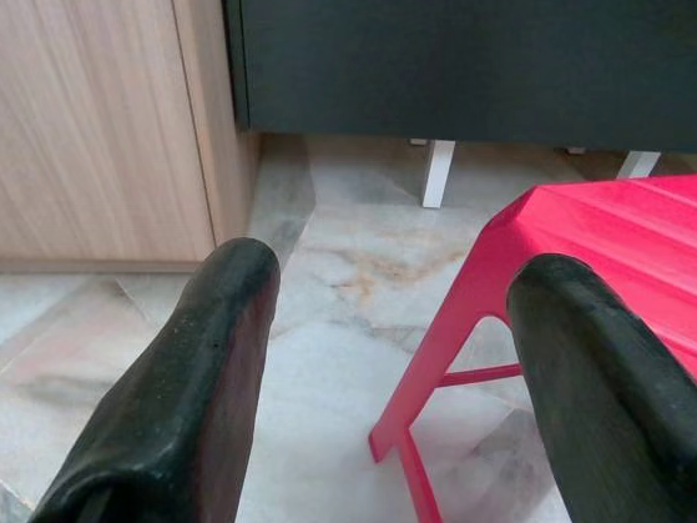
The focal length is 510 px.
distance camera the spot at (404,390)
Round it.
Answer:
approximately 56 centimetres
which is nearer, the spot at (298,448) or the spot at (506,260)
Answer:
the spot at (506,260)
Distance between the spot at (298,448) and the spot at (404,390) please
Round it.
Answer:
approximately 21 centimetres
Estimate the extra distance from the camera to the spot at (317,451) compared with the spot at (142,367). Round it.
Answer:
approximately 62 centimetres
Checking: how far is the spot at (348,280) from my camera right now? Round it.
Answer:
approximately 91 centimetres
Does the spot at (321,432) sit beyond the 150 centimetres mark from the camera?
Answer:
no
